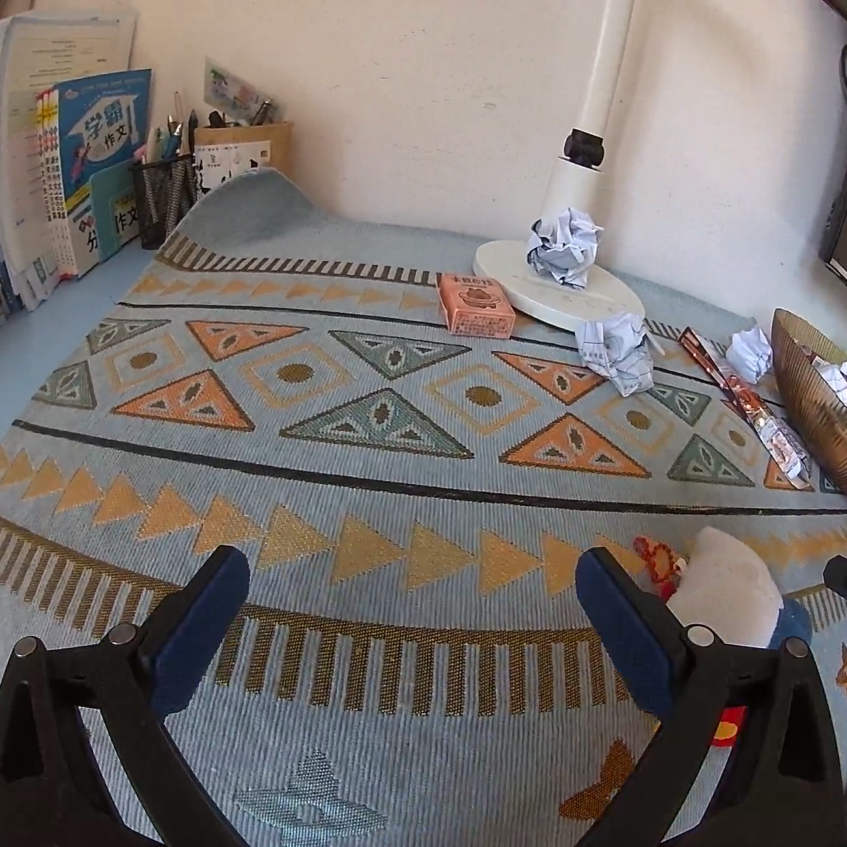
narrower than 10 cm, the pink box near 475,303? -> yes
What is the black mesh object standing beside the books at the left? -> It is a pen holder containing pens and other writing implements.
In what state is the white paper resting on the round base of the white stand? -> The paper is crumpled into a ball.
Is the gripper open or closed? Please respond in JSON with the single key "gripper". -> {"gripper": "open"}
